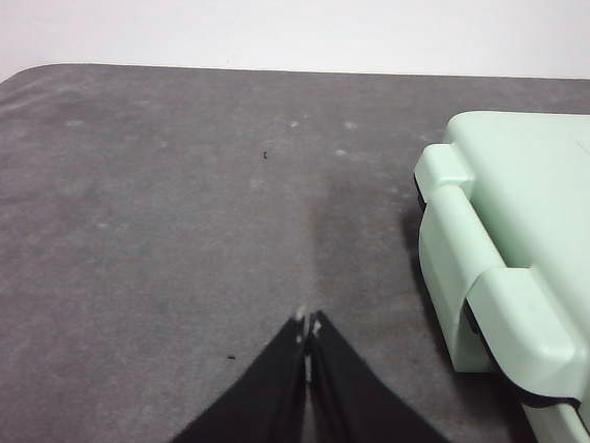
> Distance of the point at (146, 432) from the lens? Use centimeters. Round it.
22 centimeters
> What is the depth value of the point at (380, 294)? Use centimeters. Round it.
30 centimeters
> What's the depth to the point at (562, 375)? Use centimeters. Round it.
16 centimeters
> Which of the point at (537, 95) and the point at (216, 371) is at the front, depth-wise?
the point at (216, 371)
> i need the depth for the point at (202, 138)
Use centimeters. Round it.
48 centimeters
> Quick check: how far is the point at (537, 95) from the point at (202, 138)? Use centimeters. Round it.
45 centimeters
